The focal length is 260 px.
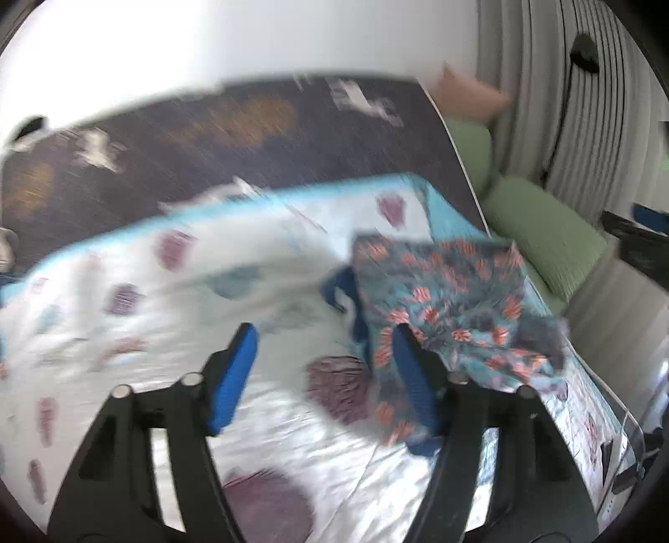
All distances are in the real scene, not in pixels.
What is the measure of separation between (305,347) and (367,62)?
1080 mm

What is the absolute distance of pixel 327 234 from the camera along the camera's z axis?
583 mm

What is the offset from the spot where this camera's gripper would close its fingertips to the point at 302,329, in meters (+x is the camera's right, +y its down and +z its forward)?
(-0.030, 0.062, 0.248)

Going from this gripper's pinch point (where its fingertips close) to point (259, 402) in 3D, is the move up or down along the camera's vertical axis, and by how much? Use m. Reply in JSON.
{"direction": "down", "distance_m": 0.126}

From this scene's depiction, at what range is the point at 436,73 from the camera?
86.7 centimetres

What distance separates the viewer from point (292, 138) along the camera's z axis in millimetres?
695

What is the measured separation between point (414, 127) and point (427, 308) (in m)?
0.81

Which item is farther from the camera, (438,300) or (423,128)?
(423,128)

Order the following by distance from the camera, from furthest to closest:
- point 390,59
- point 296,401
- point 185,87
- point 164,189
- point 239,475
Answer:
point 390,59, point 185,87, point 164,189, point 296,401, point 239,475

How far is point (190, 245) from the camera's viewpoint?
1.684ft

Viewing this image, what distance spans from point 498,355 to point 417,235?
517 millimetres

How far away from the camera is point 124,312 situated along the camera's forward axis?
16.60 inches

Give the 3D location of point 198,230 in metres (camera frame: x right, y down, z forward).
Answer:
(-0.283, -0.080, 0.533)

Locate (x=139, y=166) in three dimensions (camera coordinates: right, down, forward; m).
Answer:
(-0.563, -0.305, 0.597)

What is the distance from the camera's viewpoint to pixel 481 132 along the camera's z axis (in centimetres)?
86.4

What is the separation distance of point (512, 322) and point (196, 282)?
0.53m

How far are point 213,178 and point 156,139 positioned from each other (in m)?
0.29

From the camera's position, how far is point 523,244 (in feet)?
2.31

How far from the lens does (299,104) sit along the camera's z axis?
28.76 inches

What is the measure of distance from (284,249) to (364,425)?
1.278ft

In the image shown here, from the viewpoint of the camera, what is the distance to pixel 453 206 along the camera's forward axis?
73.1 cm

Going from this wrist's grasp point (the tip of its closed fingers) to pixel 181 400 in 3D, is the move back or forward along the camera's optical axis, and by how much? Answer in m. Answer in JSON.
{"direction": "back", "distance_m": 0.068}

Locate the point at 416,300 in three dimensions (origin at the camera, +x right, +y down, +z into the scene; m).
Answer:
(0.091, 0.034, 0.237)

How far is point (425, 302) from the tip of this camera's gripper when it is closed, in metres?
0.14

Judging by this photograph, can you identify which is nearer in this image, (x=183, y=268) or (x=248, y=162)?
(x=183, y=268)

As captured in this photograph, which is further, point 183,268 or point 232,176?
point 232,176

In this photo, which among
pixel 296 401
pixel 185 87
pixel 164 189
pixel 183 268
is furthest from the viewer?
pixel 185 87
